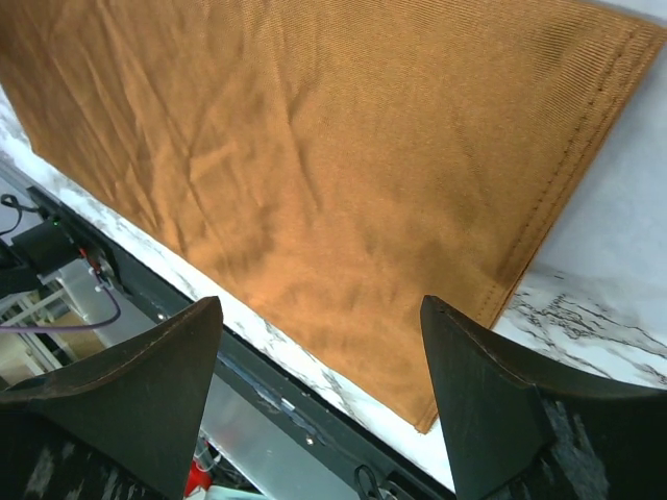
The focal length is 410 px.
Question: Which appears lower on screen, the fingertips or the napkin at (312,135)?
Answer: the fingertips

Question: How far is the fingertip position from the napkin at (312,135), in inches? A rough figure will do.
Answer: 3 in

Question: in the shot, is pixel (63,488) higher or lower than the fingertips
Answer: lower

